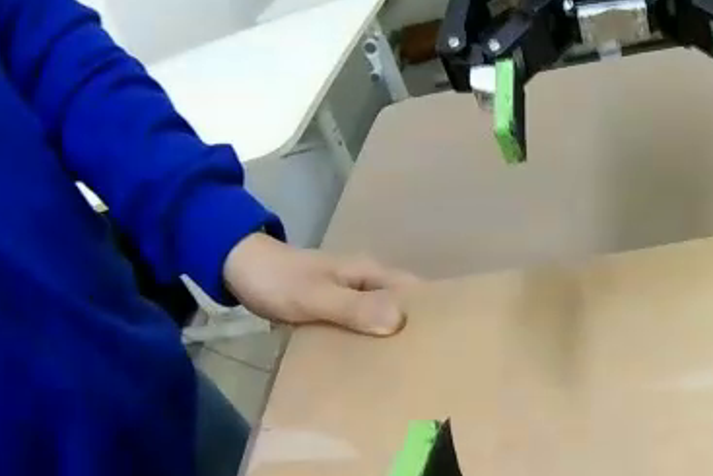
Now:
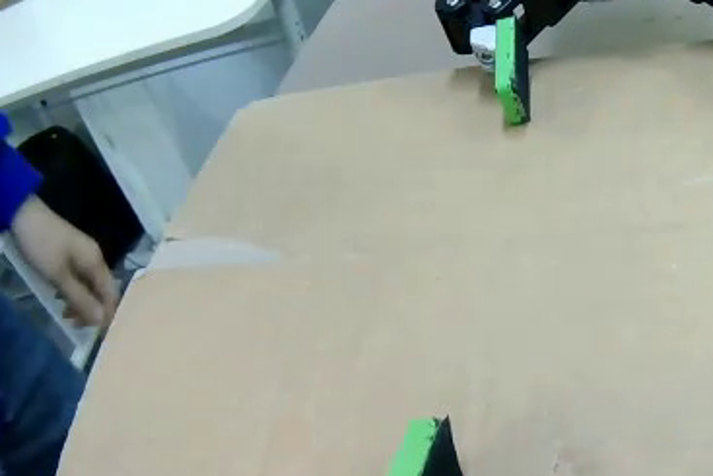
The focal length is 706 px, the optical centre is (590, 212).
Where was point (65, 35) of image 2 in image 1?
hidden
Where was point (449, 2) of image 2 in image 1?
moved
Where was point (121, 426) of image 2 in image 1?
out of view
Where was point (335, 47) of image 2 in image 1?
[370, 191]
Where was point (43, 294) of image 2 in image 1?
hidden
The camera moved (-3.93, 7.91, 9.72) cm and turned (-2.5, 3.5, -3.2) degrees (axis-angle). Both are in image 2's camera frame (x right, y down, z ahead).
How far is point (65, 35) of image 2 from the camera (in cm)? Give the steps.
Match in image 1: hidden, so can't triangulate
Depth by eye ≈ 82.6 cm
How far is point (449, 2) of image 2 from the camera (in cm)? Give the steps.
Match in image 1: it moved, so can't triangulate
Depth by eye ≈ 27.0 cm
